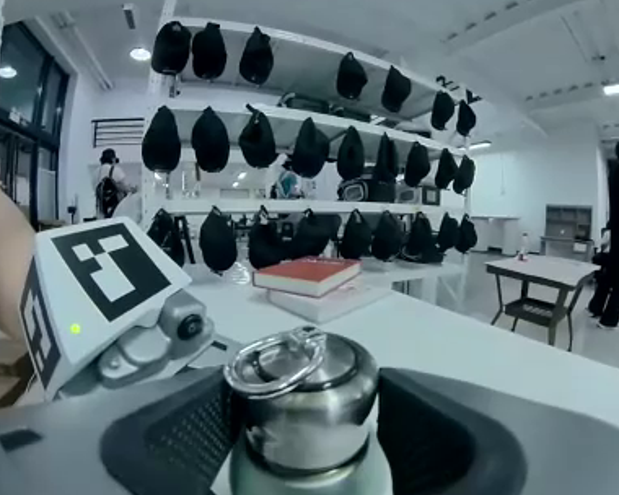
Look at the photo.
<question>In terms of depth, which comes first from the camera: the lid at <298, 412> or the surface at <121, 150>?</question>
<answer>lid at <298, 412></answer>
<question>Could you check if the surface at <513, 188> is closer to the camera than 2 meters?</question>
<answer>No.</answer>
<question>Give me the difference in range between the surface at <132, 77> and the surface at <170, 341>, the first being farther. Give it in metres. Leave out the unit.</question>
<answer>4.35</answer>
